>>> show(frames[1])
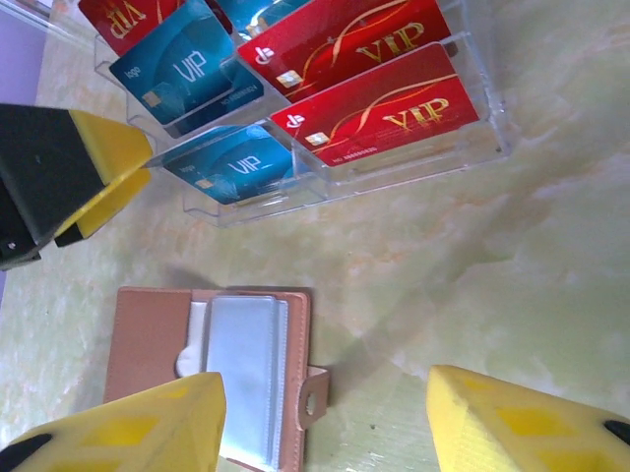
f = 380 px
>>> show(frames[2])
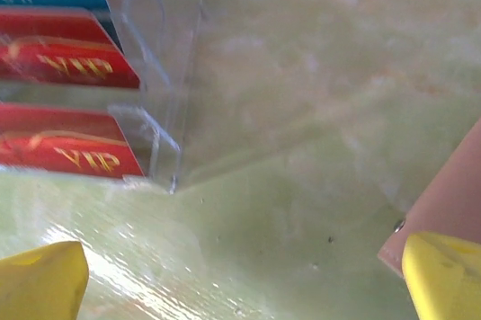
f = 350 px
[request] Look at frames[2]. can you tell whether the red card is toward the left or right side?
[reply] left
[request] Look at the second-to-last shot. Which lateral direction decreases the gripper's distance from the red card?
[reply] right
